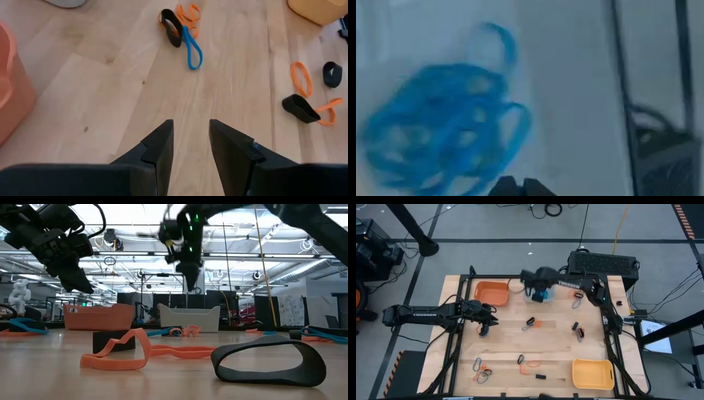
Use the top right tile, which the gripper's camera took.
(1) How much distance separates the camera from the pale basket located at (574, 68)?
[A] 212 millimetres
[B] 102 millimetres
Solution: [A]
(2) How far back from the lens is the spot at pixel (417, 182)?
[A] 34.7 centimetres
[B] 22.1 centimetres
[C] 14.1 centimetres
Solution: [B]
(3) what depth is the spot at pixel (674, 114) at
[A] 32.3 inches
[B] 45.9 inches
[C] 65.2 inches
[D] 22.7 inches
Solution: [C]
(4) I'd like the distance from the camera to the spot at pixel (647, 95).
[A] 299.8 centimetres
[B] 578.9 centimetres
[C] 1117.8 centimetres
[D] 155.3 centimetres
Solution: [D]
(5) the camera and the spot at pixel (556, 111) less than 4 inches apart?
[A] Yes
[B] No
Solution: [B]
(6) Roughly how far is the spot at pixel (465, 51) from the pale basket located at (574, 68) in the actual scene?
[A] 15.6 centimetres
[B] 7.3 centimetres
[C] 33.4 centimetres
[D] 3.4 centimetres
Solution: [B]
